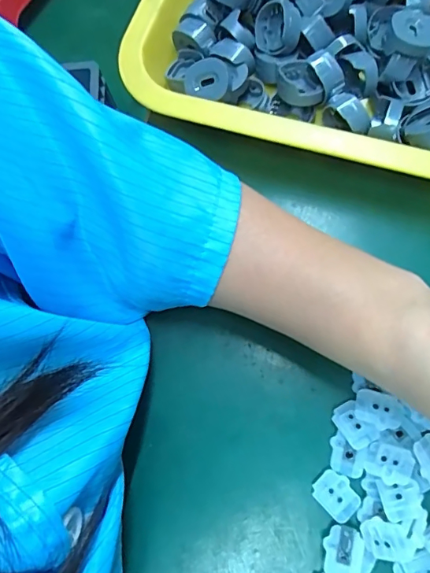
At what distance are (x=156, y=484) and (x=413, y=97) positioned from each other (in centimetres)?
25.4

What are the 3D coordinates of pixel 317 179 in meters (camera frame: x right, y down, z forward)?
(0.064, -0.067, 0.279)

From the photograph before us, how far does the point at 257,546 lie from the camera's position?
0.733ft

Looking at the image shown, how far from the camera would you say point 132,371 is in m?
0.213

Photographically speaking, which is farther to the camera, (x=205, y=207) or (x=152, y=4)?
(x=152, y=4)

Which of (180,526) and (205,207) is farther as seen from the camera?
(180,526)

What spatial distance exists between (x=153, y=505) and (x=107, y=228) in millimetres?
139

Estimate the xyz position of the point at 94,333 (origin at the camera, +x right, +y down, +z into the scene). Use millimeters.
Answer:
(-53, 20, 199)

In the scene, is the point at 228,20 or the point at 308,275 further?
the point at 228,20

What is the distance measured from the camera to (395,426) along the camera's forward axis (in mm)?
219

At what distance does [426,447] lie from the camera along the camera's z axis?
215mm

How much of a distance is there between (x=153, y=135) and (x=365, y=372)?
0.469 feet

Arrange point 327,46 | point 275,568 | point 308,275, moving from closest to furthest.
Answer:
point 308,275, point 275,568, point 327,46

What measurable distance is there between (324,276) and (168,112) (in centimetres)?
13.5

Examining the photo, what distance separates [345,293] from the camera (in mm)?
191

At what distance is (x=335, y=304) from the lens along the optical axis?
192 millimetres

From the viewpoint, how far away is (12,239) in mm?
181

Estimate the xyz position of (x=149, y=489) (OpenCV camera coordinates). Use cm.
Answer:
(-3.3, 10.2, 23.4)

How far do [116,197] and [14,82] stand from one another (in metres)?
0.064

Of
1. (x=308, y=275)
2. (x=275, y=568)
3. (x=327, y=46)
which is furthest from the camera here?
(x=327, y=46)

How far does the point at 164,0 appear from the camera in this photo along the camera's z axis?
0.276 metres

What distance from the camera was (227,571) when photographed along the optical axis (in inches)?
8.69

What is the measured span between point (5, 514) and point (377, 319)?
0.154 m
